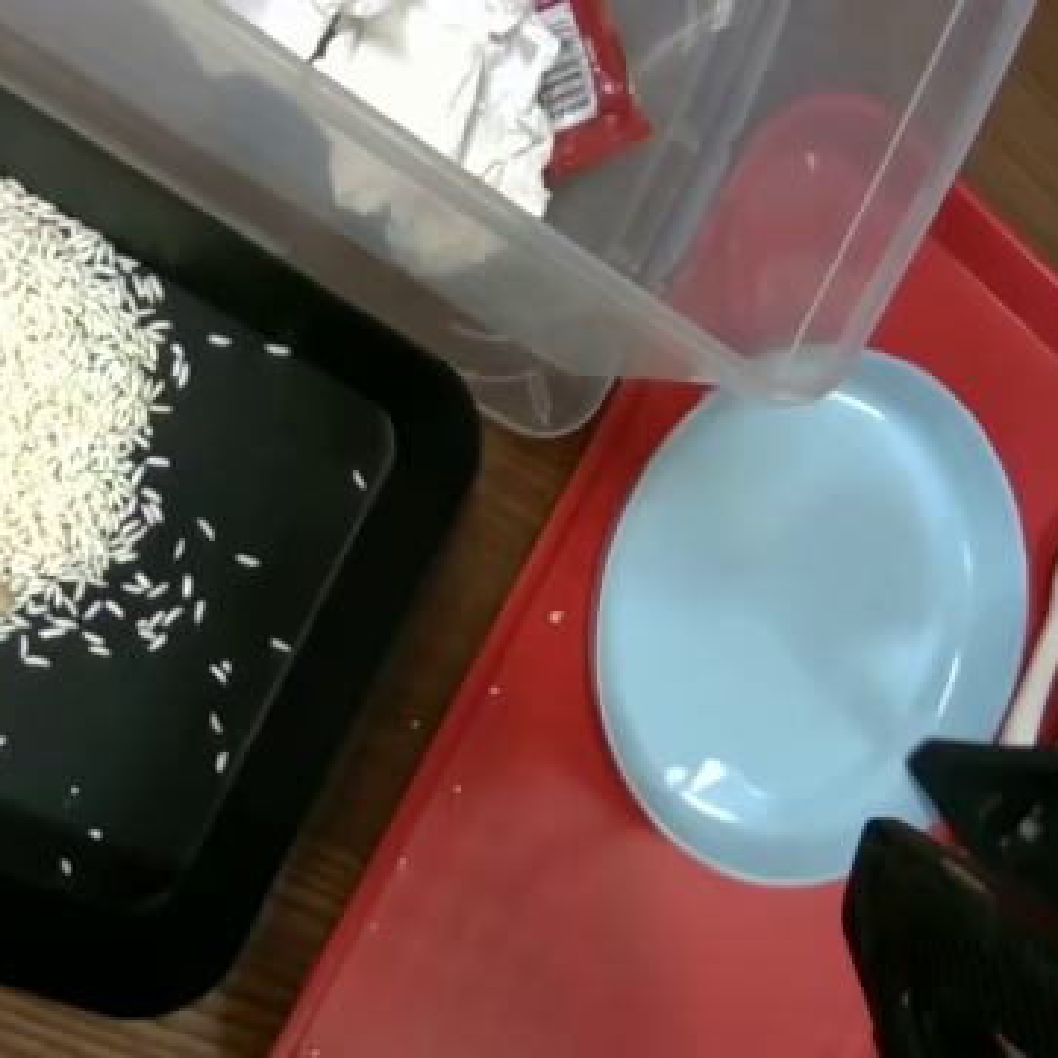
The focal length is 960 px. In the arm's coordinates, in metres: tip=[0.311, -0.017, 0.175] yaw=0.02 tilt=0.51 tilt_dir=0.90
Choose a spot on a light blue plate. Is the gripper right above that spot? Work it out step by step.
Light blue plate: pixel (812, 589)
Where the gripper would land: (169, 607)
Error right in the picture ≈ 0.228 m
Error up in the picture ≈ -0.002 m
Picture right, in the arm's axes = (cos(yaw), sin(yaw)) = (cos(0.02), sin(0.02)) = (1.000, 0.020)
Picture up, in the arm's axes = (-sin(yaw), cos(yaw)) = (-0.020, 1.000)
Move = error right * picture right + error up * picture up = 0.228 * (1.000, 0.020) + (-0.002) * (-0.020, 1.000) = (0.228, 0.003) m
New position = tip + move = (0.311, -0.017) + (0.228, 0.003) = (0.539, -0.014) m
Distance to move = sqrt(0.228^2 + 0.003^2) = 0.228 m
Lined up (within 0.02 m)? 0.228 >= 0.02, so no
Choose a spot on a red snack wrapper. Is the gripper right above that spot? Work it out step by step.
Red snack wrapper: pixel (589, 104)
Where the gripper would land: (169, 607)
Error right in the picture ≈ 0.122 m
Error up in the picture ≈ 0.150 m
Picture right, in the arm's axes = (cos(yaw), sin(yaw)) = (cos(0.02), sin(0.02)) = (1.000, 0.020)
Picture up, in the arm's axes = (-sin(yaw), cos(yaw)) = (-0.020, 1.000)
Move = error right * picture right + error up * picture up = 0.122 * (1.000, 0.020) + 0.150 * (-0.020, 1.000) = (0.119, 0.152) m
New position = tip + move = (0.311, -0.017) + (0.119, 0.152) = (0.430, 0.135) m
Distance to move = sqrt(0.119^2 + 0.152^2) = 0.193 m
Lined up (within 0.02 m)? 0.193 >= 0.02, so no
